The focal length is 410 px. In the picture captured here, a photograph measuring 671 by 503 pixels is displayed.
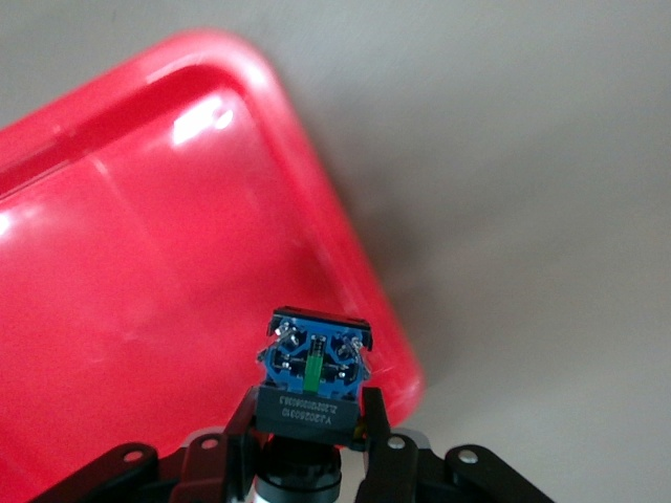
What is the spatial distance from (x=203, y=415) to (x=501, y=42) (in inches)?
12.26

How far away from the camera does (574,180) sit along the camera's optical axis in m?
0.252

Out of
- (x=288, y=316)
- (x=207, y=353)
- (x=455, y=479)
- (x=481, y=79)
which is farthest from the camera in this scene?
(x=207, y=353)

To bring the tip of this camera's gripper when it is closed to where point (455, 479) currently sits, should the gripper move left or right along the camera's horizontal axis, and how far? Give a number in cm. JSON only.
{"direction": "right", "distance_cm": 4.0}

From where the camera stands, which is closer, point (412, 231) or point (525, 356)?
point (412, 231)

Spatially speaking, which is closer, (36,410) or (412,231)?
(412,231)

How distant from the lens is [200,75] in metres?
0.203

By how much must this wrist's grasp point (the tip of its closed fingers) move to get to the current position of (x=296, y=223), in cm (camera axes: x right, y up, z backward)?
(-1.6, 8.2, -8.6)

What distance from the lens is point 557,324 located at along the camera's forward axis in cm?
29.0

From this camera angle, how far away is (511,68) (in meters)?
0.227

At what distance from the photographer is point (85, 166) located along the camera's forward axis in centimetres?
23.0

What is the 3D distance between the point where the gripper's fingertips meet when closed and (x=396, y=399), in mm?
124

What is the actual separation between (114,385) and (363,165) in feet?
0.753

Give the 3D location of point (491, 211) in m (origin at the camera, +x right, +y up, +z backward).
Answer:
(0.096, 0.028, -0.257)

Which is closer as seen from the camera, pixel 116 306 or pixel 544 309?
pixel 116 306

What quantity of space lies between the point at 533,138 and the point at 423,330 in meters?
0.142

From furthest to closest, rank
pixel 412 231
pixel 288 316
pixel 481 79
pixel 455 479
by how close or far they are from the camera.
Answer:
pixel 412 231
pixel 481 79
pixel 288 316
pixel 455 479

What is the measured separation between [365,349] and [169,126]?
0.166 m

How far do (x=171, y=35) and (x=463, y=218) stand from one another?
196mm

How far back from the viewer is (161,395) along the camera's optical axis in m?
0.290

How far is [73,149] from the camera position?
0.715 ft

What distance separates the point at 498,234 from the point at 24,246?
0.968 feet

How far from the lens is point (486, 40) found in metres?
0.221

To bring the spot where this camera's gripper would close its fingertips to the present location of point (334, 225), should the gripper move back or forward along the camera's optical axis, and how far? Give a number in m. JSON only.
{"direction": "forward", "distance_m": 0.064}

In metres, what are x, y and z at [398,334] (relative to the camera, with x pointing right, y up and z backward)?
(0.038, -0.049, -0.254)

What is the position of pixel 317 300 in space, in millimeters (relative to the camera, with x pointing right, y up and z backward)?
(-14, -29, -270)

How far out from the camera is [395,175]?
0.245 meters
